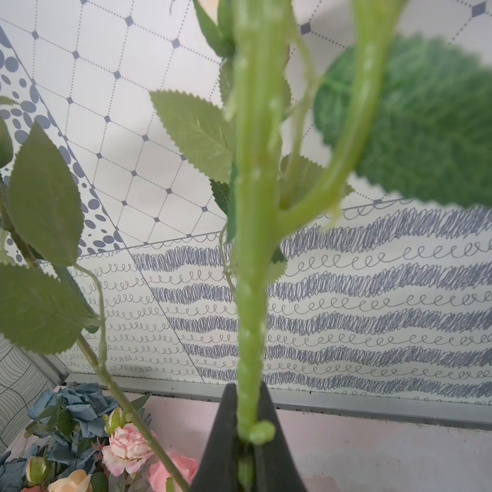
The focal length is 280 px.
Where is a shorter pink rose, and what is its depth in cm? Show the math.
Pixel: (126, 455)
Endpoints: (112, 436), (138, 469)
Size in pixels = √((138 − 112)² + (469 − 436)²) = 42 px
Physical size ≈ 4.9 cm
Depth = focal length × physical size ÷ size in pixels = 280 × 4.9 ÷ 42 = 32.7 cm
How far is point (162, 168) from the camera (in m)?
0.296
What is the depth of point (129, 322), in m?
0.467
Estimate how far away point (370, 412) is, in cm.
36.5
